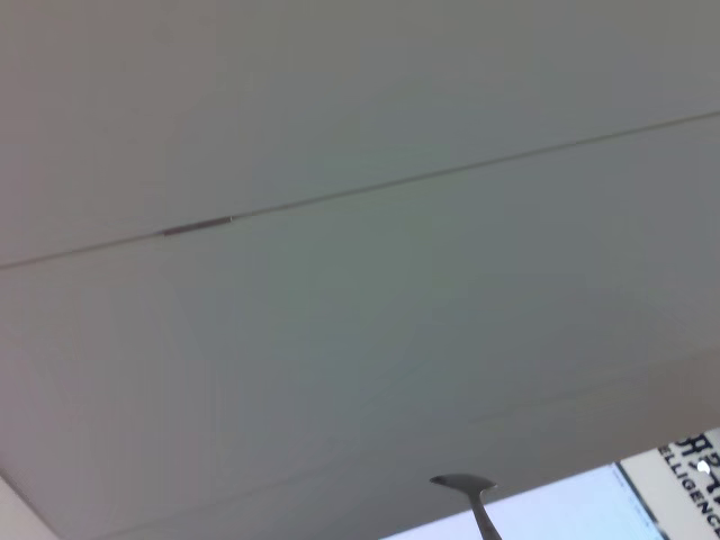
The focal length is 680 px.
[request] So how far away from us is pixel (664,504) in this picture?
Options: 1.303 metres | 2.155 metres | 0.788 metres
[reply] 1.303 metres
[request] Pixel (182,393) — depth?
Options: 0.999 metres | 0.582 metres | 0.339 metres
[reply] 0.582 metres
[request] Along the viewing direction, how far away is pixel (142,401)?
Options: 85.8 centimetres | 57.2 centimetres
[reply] 57.2 centimetres
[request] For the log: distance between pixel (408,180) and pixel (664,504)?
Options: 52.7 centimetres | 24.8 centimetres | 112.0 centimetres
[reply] 112.0 centimetres
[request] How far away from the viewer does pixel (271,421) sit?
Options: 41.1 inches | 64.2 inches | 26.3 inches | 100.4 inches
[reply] 26.3 inches
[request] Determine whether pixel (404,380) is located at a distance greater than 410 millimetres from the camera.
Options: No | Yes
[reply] Yes
